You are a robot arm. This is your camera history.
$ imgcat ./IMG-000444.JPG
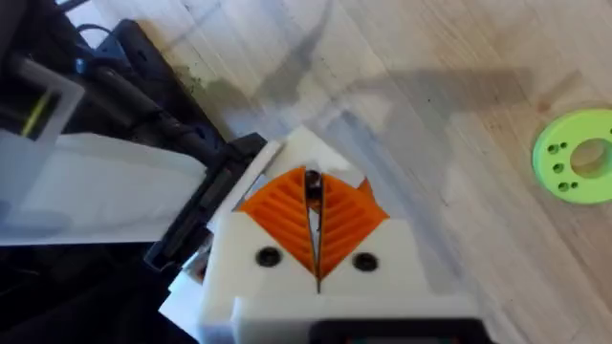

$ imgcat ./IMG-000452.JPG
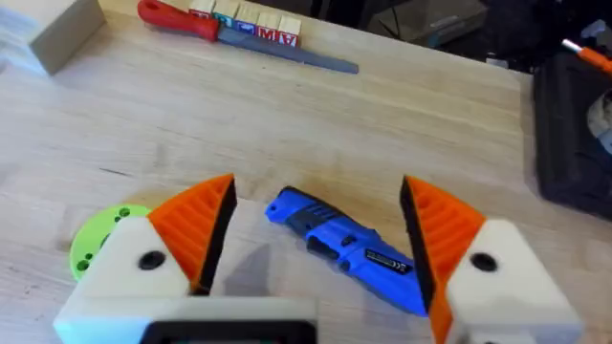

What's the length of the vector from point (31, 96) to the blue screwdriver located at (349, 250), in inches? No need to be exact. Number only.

16

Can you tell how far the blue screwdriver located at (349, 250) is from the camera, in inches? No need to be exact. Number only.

14

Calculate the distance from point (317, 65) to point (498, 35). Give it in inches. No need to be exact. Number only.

81

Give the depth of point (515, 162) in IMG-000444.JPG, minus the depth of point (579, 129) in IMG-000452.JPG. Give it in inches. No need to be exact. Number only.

-4

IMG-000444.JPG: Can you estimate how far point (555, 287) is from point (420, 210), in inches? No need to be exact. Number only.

6

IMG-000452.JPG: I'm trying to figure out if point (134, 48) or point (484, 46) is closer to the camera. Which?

point (134, 48)

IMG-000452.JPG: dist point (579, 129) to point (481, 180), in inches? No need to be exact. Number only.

6

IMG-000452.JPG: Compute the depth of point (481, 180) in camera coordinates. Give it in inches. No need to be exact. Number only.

19

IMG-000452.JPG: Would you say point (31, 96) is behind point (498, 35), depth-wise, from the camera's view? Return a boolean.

False

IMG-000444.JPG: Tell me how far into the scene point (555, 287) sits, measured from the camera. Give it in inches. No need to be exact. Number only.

15

